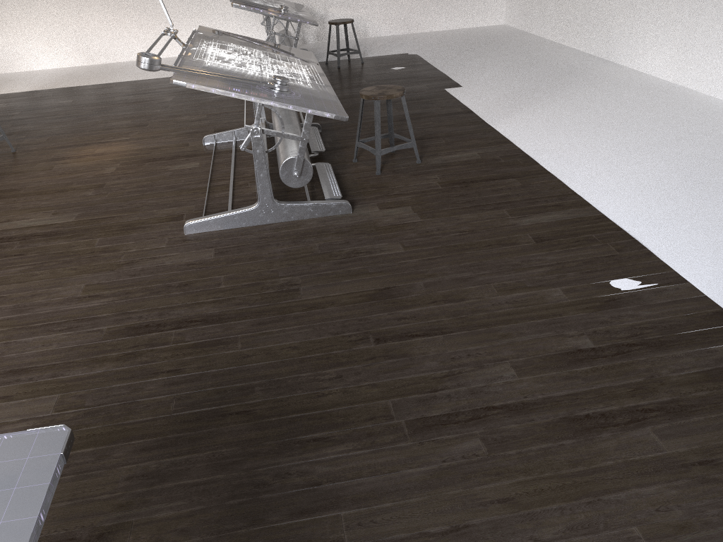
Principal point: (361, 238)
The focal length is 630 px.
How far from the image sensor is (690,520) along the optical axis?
1.72m

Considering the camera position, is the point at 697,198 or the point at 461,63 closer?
the point at 697,198

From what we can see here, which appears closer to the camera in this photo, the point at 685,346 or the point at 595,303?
the point at 685,346

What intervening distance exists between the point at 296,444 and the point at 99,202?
2.75m

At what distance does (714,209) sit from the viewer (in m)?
3.43

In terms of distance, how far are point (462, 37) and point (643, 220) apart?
626 cm

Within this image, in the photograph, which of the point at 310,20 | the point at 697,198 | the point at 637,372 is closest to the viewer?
the point at 637,372

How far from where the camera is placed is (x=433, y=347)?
2.49m

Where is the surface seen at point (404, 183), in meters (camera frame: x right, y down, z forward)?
(0.28, -0.36, 4.09)

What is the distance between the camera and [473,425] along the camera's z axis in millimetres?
2093

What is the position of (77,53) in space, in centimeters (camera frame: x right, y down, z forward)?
(-406, -264, 894)

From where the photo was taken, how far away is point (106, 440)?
2149 mm

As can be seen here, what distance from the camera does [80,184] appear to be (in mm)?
4492

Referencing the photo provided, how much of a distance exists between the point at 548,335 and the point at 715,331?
0.65m

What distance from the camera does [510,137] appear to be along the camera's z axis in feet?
15.7

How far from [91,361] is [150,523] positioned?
940mm

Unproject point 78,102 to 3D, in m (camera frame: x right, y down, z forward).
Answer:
(-3.10, -1.49, 6.86)

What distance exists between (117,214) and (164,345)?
1.62m

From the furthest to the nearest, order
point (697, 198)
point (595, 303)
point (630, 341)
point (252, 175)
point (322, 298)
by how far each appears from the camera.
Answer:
1. point (252, 175)
2. point (697, 198)
3. point (322, 298)
4. point (595, 303)
5. point (630, 341)

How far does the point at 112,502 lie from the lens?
191 centimetres

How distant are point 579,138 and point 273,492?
366cm

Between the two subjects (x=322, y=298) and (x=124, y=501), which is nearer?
(x=124, y=501)

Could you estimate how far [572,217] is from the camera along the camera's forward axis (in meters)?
3.46
